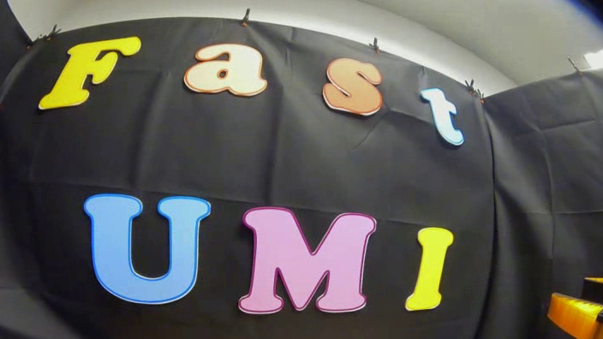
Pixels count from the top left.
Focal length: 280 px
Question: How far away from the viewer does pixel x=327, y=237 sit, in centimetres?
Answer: 68.0 centimetres from the camera.

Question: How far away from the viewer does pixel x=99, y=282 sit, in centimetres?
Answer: 52.8 centimetres from the camera.

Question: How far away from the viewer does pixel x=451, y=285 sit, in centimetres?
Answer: 75.8 centimetres from the camera.

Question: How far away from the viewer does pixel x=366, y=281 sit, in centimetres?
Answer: 69.4 centimetres from the camera.

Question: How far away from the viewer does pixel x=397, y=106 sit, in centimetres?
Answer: 89.1 centimetres from the camera.

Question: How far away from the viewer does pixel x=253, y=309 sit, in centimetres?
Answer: 60.0 centimetres from the camera.

